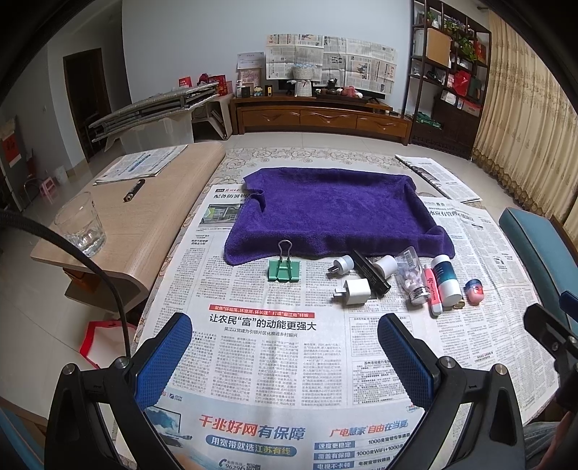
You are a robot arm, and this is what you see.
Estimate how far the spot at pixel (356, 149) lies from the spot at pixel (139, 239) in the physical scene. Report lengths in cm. 180.9 centimeters
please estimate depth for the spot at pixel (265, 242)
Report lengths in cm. 31.2 centimeters
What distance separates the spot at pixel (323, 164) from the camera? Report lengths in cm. 54.1 centimeters
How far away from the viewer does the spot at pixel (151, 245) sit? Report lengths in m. 0.297 meters
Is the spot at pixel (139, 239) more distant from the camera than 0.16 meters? yes
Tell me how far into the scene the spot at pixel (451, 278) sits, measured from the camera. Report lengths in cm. 24.9 centimeters
